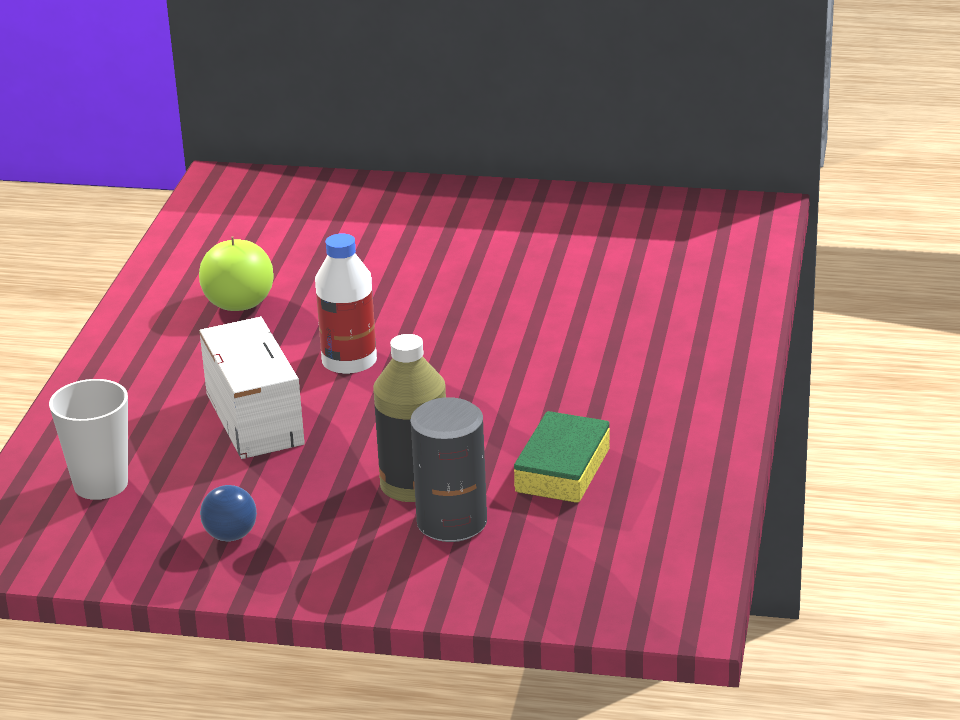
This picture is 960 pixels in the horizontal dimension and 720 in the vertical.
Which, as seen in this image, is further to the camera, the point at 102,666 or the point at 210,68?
the point at 102,666

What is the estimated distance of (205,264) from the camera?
2473 mm

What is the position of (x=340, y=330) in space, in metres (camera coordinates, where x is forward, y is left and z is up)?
(2.358, 0.144, 0.030)

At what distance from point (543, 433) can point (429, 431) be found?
18.6 centimetres

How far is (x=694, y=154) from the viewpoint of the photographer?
269.4 centimetres

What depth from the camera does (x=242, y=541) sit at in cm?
213.5

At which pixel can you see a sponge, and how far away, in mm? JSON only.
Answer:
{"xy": [562, 456], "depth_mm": 2179}

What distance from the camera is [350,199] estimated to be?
8.934ft

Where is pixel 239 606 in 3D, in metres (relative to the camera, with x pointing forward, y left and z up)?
(2.049, 0.215, -0.221)

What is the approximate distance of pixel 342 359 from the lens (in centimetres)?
237.6

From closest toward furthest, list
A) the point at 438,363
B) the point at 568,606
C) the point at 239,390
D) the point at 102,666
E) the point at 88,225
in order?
1. the point at 568,606
2. the point at 239,390
3. the point at 438,363
4. the point at 102,666
5. the point at 88,225

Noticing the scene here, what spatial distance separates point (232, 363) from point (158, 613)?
307mm

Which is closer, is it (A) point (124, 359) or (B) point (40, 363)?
(A) point (124, 359)

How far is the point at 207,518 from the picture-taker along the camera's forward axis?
6.921 ft

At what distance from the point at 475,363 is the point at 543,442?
0.709 ft

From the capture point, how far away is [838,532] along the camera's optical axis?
3180 millimetres

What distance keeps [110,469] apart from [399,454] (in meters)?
0.28

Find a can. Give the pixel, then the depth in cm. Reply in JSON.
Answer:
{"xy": [449, 469], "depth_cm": 207.5}

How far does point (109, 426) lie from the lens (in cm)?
215.6
